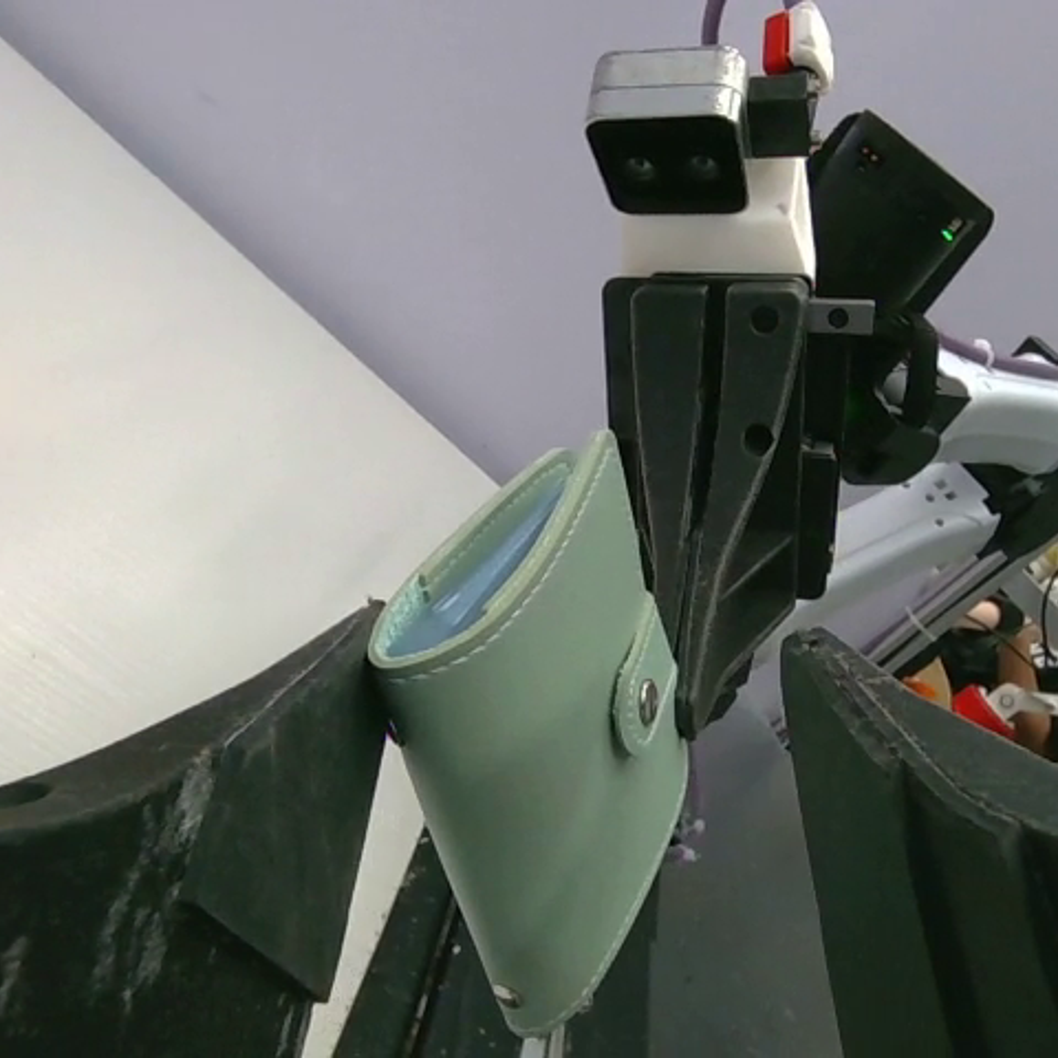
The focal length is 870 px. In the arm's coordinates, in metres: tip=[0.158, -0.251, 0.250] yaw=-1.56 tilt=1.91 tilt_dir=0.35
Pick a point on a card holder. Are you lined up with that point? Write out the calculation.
Card holder: pixel (519, 651)
Going straight down, the gripper lands at: (573, 676)
Error right in the image ≈ -0.014 m
Error up in the image ≈ -0.012 m, ignoring height (the point only appears above the landing spot because of the viewpoint)
Image right, in the arm's axes = (cos(yaw), sin(yaw)) = (cos(-1.56), sin(-1.56)) = (0.011, -1.000)
Image up, in the arm's axes = (-sin(yaw), cos(yaw)) = (1.000, 0.011)
Move = error right × image right + error up × image up = -0.014 × (0.011, -1.000) + (-0.012) × (1.000, 0.011) = (-0.012, 0.014) m
New position = tip + move = (0.158, -0.251) + (-0.012, 0.014) = (0.146, -0.237) m
Length of the move = √((-0.012)² + 0.014²) = 0.018 m
Lined up (within 0.02 m)? 0.018 < 0.02, so yes
